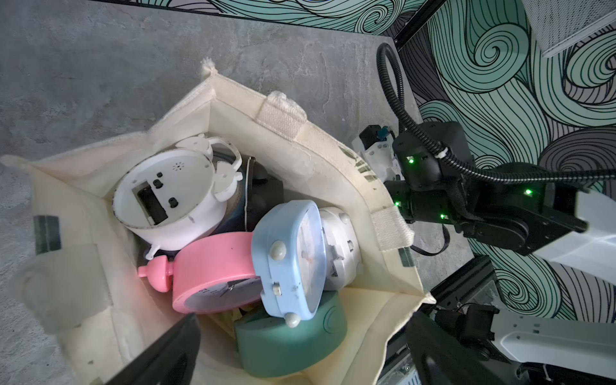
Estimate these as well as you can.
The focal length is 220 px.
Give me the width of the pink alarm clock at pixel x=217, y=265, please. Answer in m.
Approx. 0.097 m.
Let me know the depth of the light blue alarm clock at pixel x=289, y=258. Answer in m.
Approx. 0.168 m.
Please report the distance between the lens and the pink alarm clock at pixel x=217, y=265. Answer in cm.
Approx. 18.4 cm.
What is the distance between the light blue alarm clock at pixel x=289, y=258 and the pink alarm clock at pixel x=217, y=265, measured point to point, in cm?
Approx. 6.6 cm.
